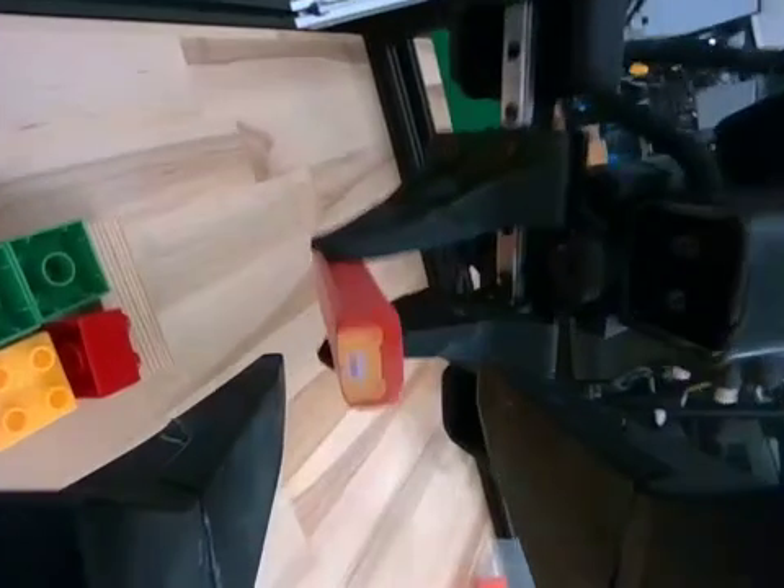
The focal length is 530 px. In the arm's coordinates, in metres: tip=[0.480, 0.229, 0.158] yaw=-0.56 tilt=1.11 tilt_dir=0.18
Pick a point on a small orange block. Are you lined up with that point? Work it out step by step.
Small orange block: at (13, 381)
Spot straight below the gripper: (30, 405)
Error right in the picture ≈ -0.007 m
Error up in the picture ≈ 0.007 m
Picture right, in the arm's axes = (cos(yaw), sin(yaw)) = (cos(-0.56), sin(-0.56)) = (0.847, -0.531)
Picture up, in the arm's axes = (-sin(yaw), cos(yaw)) = (0.531, 0.847)
Move = error right · picture right + error up · picture up = -0.007 · (0.847, -0.531) + 0.007 · (0.531, 0.847) = (-0.002, 0.010) m
Target = tip + move = (0.480, 0.229) + (-0.002, 0.010) = (0.478, 0.239) m
Distance to move = √((-0.002)² + 0.010²) = 0.010 m
Lined up (within 0.02 m)? 0.010 < 0.02, so yes
